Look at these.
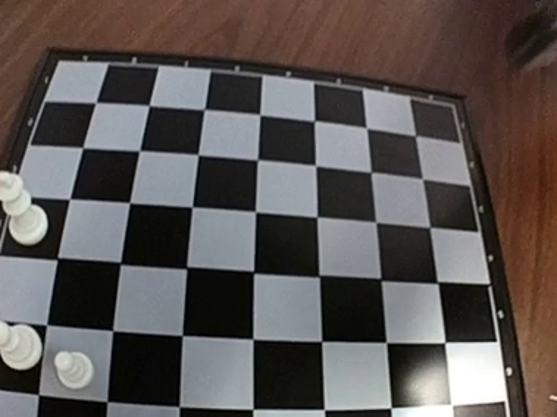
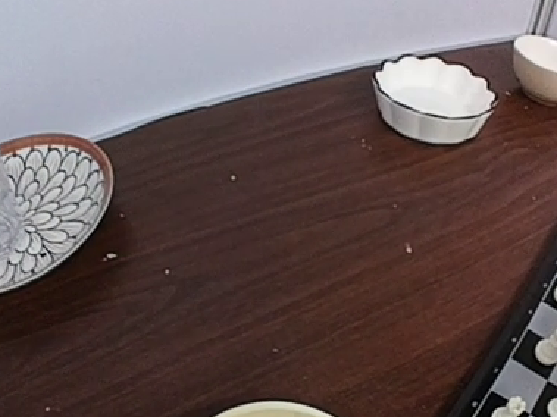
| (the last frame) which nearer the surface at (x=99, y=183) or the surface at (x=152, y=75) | the surface at (x=99, y=183) |
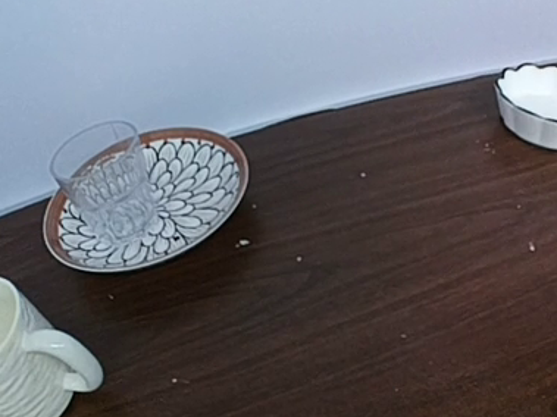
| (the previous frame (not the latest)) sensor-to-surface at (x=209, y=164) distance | 491 mm |
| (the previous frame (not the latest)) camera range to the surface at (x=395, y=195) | 453 mm |
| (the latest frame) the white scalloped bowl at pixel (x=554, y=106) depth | 522 mm |
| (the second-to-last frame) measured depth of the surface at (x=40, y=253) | 398 mm |
